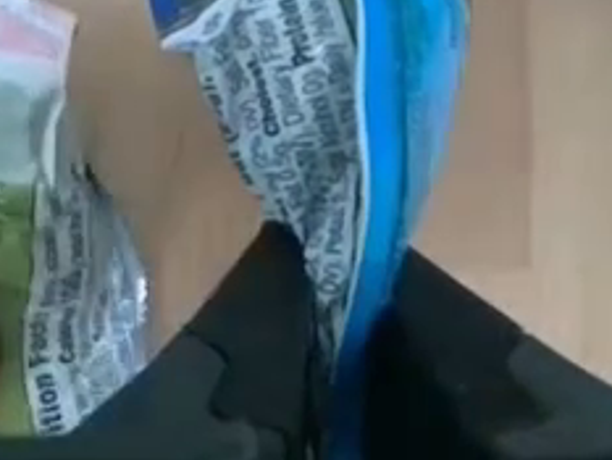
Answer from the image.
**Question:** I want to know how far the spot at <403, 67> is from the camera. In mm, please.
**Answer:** 86 mm

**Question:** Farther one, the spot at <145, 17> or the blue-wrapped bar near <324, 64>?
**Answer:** The spot at <145, 17>

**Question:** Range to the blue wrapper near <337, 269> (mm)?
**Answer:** 87 mm

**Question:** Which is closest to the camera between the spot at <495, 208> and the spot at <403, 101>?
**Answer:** The spot at <403, 101>

